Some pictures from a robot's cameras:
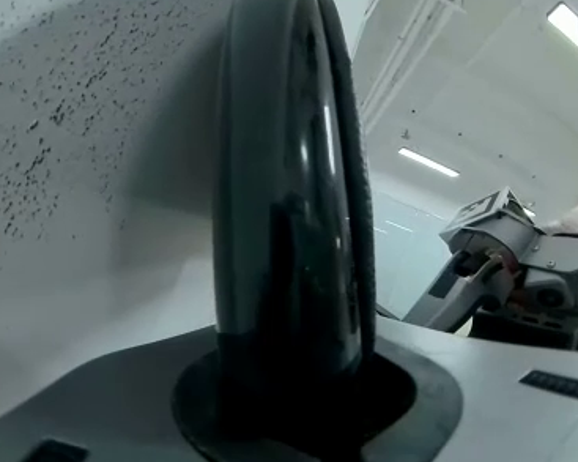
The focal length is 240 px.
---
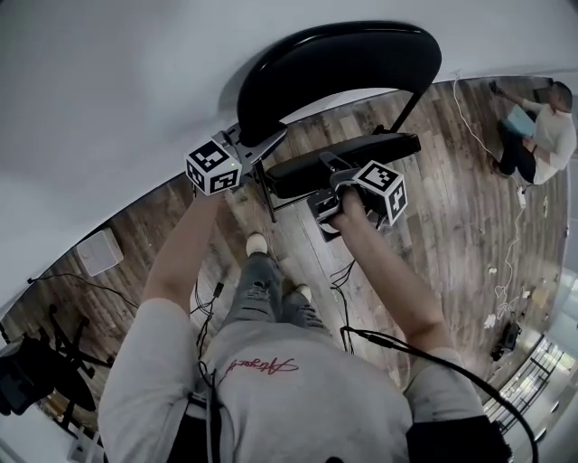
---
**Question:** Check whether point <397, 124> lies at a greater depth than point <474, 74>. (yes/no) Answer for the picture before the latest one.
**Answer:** yes

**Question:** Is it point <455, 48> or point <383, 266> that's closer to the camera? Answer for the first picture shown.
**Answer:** Looking at point <455, 48> and point <383, 266>, what sits nearer the lens is point <455, 48>.

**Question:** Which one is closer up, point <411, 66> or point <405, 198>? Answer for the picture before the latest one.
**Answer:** Between point <411, 66> and point <405, 198>, the one that comes first in depth is point <411, 66>.

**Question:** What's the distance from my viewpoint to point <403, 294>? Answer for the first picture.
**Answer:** The distance from the camera to point <403, 294> comes out to 4.6 m.

